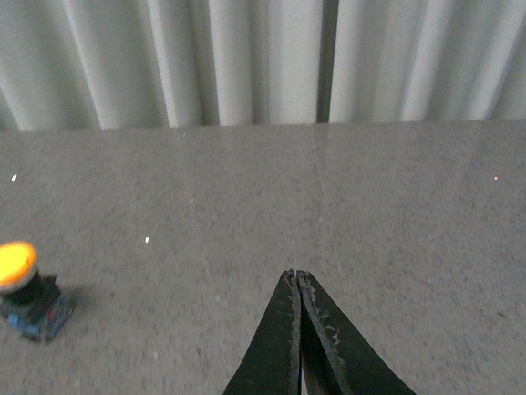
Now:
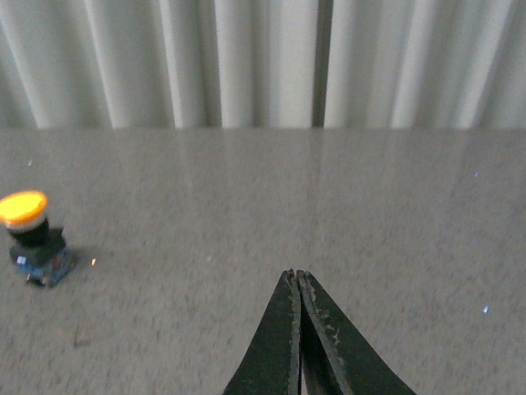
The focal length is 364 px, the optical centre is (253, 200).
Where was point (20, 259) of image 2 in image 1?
[11, 318]
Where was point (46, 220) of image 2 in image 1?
[36, 273]
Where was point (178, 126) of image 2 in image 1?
[172, 125]
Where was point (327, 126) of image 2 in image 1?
[333, 121]
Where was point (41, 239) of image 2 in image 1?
[33, 295]
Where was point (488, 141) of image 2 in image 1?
[504, 136]
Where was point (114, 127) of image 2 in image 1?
[103, 128]
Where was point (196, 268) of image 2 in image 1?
[206, 311]
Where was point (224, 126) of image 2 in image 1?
[222, 124]
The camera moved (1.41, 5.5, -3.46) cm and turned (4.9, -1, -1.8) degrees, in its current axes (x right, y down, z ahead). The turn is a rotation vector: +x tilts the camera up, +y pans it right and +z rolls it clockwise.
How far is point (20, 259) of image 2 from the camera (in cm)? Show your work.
Match in image 1: (11, 318)
Lens distortion: small
Without the rotation = (11, 318) rotated by (-4.9, 1, 1.8) degrees = (9, 344)
Disparity in y = 344 - 259 = 85 px
Pixels from centre = 344 - 200 = 144 px
Depth = (focal length × move down - pixels from centre × move ahead) / disparity = (364 × 5.5 - 144 × (-3.46)) / 85 = (2002 - (-498.24)) / 85 = 2500.24 / 85 = 29.4 cm
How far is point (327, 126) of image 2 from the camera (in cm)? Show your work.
Match in image 1: (333, 121)
Lens distortion: small
Without the rotation = (333, 121) rotated by (-4.9, 1, 1.8) degrees = (340, 155)
Disparity in y = 155 - 126 = 29 px
Pixels from centre = 155 - 200 = -45 px
Depth = (focal length × move down - pixels from centre × move ahead) / disparity = (364 × 5.5 - (-45) × (-3.46)) / 29 = (2002 - 155.7) / 29 = 1846.3 / 29 = 63.7 cm
